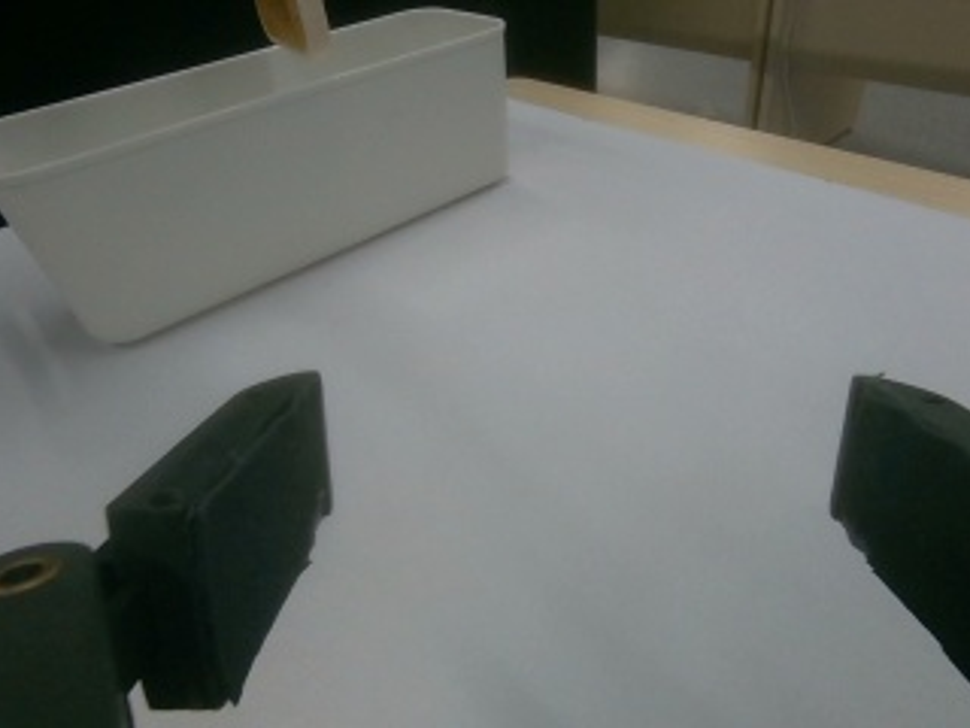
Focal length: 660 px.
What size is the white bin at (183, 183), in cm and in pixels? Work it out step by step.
Real size ≈ 25.6 cm
Edge pixels: (21, 241), (505, 112)
Size in pixels = √((505 - 21)² + (241 - 112)²) = 501 px
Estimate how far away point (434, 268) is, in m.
0.359
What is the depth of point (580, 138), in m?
0.481
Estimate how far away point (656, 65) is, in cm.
267.3
